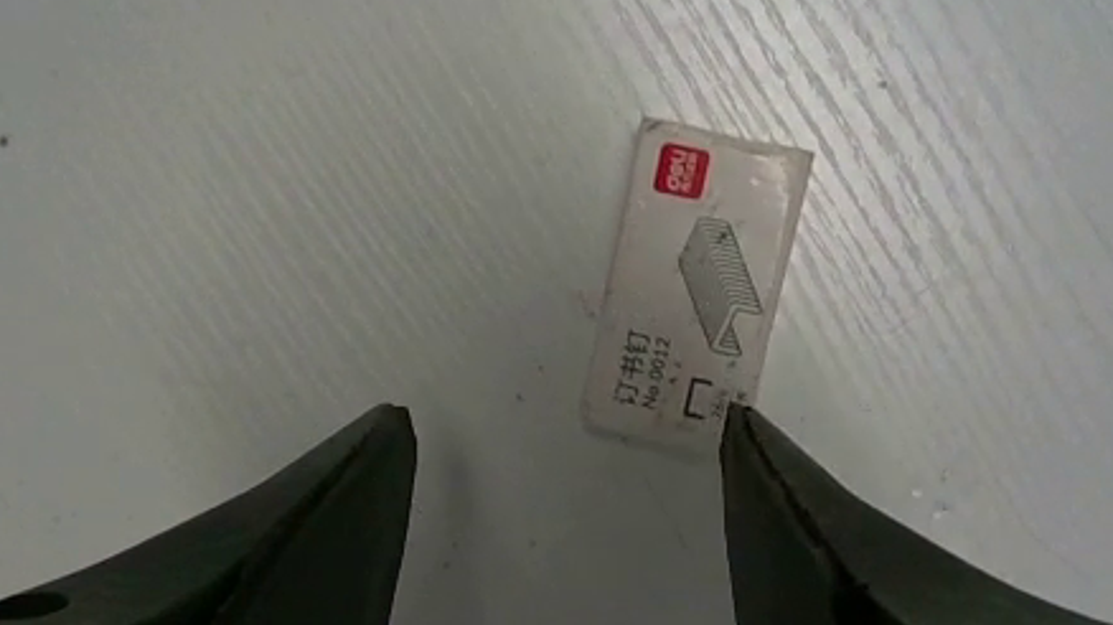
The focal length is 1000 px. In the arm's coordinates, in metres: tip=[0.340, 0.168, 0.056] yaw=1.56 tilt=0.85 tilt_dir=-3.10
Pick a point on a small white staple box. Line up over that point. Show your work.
Small white staple box: at (694, 283)
Spot straight below the gripper: (581, 407)
Offset right in the picture ~ 0.020 m
Offset up in the picture ~ 0.021 m
Picture right, in the arm's axes = (cos(yaw), sin(yaw)) = (cos(1.56), sin(1.56)) = (0.011, 1.000)
Picture up, in the arm's axes = (-sin(yaw), cos(yaw)) = (-1.000, 0.011)
Move = offset right * picture right + offset up * picture up = 0.020 * (0.011, 1.000) + 0.021 * (-1.000, 0.011) = (-0.021, 0.020) m
New position = tip + move = (0.340, 0.168) + (-0.021, 0.020) = (0.319, 0.188) m
Distance to move = sqrt((-0.021)**2 + 0.020**2) = 0.029 m
Lined up before moving (within 0.02 m)? 0.029 >= 0.02, so no
